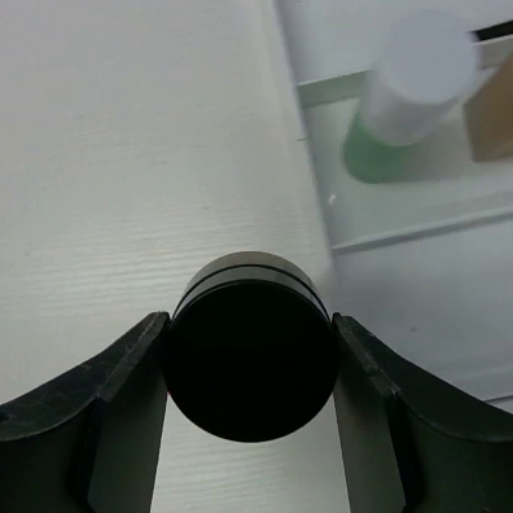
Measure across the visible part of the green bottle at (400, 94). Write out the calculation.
Actual size ≈ 2.8 cm
Edge pixels: (367, 76), (442, 117)
Size in the image = √((442 − 367)² + (117 − 76)²) = 85 px
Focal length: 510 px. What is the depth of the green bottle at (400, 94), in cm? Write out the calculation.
Distance = focal length × actual size / size in the image = 510 × 2.8 / 85 = 16.8 cm
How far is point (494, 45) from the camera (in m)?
0.252
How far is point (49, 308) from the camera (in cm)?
27.9
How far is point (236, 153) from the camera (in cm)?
27.6
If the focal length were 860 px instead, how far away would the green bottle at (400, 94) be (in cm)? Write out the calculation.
Distance = focal length × actual size / size in the image = 860 × 2.8 / 85 = 28.3 cm
